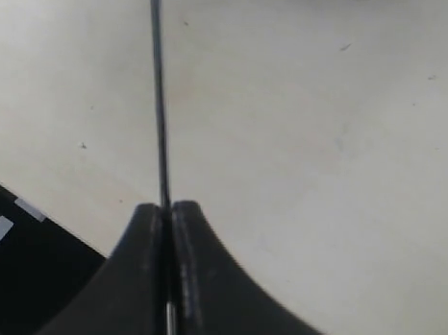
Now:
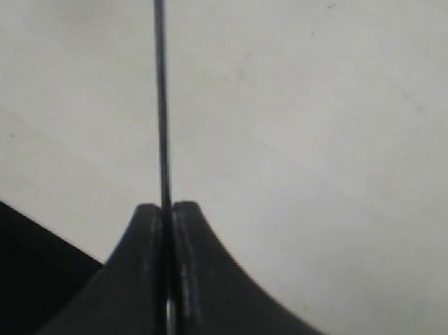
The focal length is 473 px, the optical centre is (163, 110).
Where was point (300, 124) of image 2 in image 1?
[404, 197]
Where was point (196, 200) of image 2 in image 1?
[296, 270]
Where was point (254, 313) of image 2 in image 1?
on the gripper
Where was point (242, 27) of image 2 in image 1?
[338, 100]
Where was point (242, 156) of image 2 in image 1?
[343, 229]
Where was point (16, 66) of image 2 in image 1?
[124, 139]
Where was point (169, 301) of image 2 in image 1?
on the gripper
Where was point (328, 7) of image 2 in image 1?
[428, 79]
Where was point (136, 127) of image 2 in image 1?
[234, 196]
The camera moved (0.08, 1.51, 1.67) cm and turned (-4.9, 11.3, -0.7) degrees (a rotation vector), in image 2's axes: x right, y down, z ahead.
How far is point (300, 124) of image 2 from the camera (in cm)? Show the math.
Same point in image 1: (404, 197)
Lens distortion: small
Without the rotation = (404, 197) rotated by (4.9, -11.3, 0.7) degrees = (293, 153)
Parallax in y = 153 - 124 = 29 px
Pixels from centre = 153 - 110 = 43 px
Depth = (focal length * move down - pixels from centre * move ahead) / parallax = (473 * 1.51 - 43 * 1.67) / 29 = (714.23 - 71.81) / 29 = 642.42 / 29 = 22.2 cm
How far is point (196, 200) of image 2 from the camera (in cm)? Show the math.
Same point in image 1: (296, 270)
Lens distortion: small
Without the rotation = (296, 270) rotated by (4.9, -11.3, 0.7) degrees = (196, 222)
Parallax in y = 222 - 200 = 22 px
Pixels from centre = 222 - 110 = 112 px
Depth = (focal length * move down - pixels from centre * move ahead) / parallax = (473 * 1.51 - 112 * 1.67) / 22 = (714.23 - 187.04) / 22 = 527.19 / 22 = 24.0 cm
